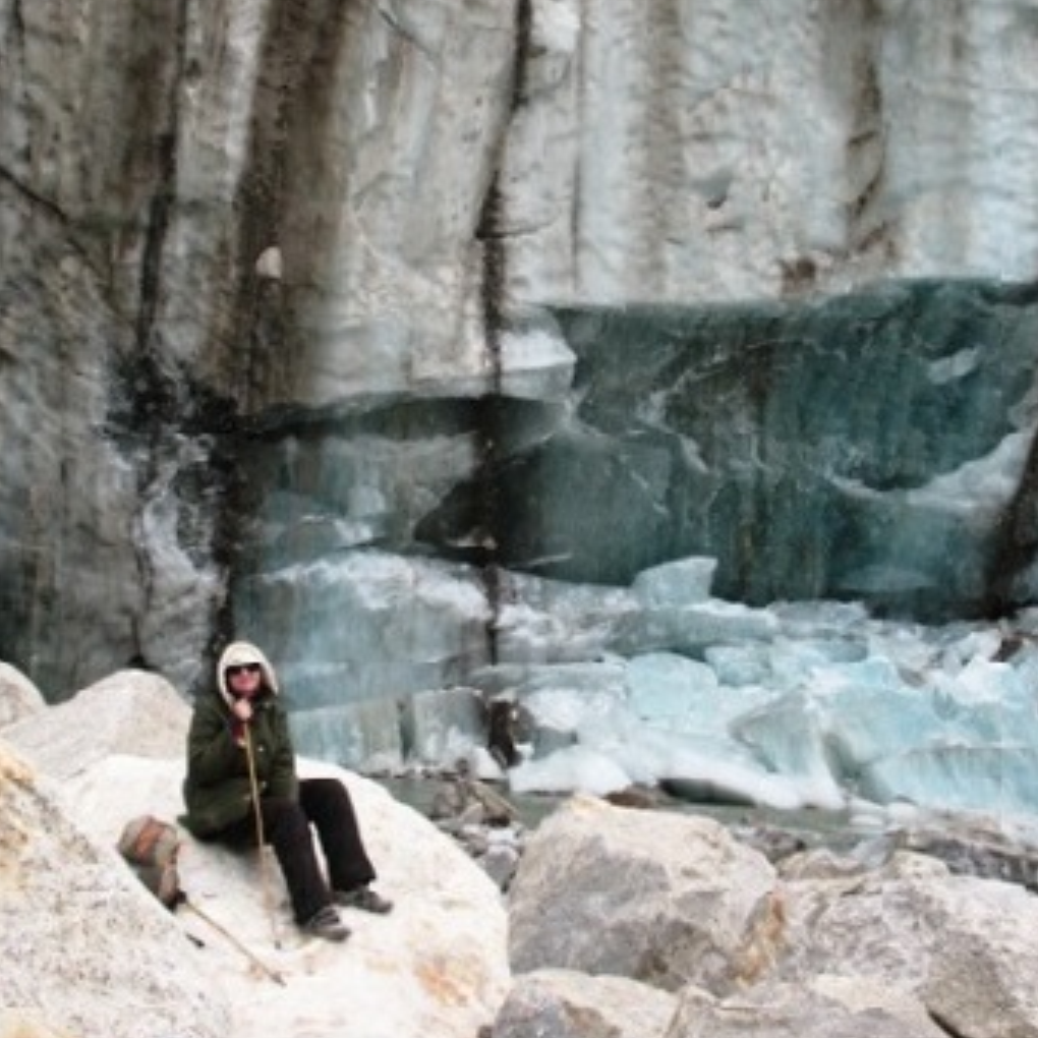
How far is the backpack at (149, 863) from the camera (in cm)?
521.9
